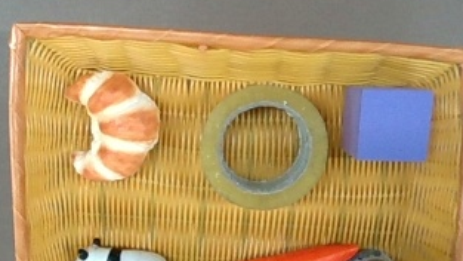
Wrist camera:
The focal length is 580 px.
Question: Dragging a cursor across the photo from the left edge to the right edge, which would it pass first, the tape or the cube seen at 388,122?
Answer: the tape

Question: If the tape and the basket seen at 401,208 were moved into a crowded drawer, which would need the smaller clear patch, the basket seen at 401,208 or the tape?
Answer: the tape

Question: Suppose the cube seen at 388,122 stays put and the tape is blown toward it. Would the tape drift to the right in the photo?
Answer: yes

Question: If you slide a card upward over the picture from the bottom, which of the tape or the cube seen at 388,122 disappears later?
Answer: the cube

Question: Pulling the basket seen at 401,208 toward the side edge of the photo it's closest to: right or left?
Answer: right

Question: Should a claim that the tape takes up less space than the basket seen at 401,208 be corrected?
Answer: no

